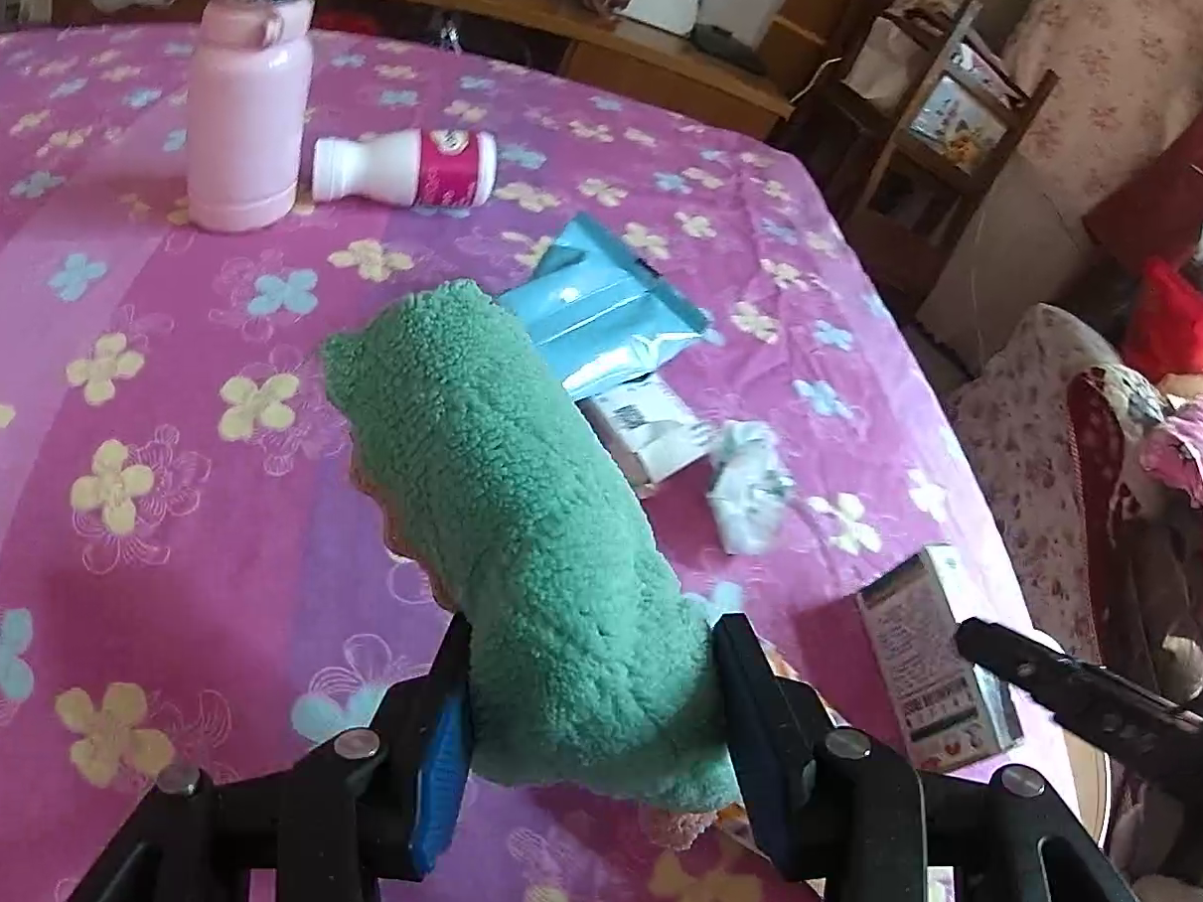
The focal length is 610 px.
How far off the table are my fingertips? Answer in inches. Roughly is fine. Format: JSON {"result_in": 3}
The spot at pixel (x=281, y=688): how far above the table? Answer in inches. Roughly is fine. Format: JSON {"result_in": 0}
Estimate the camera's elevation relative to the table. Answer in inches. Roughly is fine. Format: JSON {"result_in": 8}
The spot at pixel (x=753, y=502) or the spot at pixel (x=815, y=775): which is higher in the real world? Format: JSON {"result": "spot at pixel (x=815, y=775)"}
